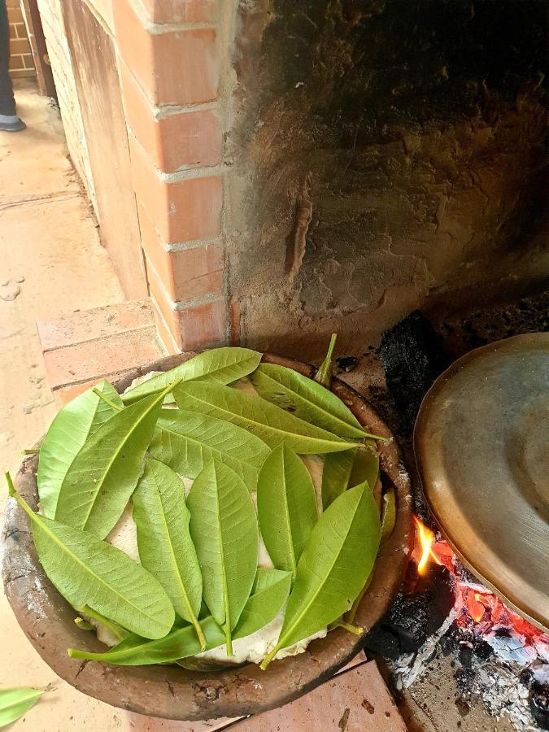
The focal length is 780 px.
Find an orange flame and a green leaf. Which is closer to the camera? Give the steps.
Orange flame: pixel (424, 546), depth ≈ 85.5 cm
Green leaf: pixel (215, 637), depth ≈ 64.2 cm
Comparison: 64.2 < 85.5
Closer to the camera: green leaf
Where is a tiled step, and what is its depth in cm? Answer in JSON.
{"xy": [97, 346], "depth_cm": 89.6}
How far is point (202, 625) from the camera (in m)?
0.646
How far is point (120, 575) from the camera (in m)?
0.650
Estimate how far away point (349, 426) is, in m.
0.761
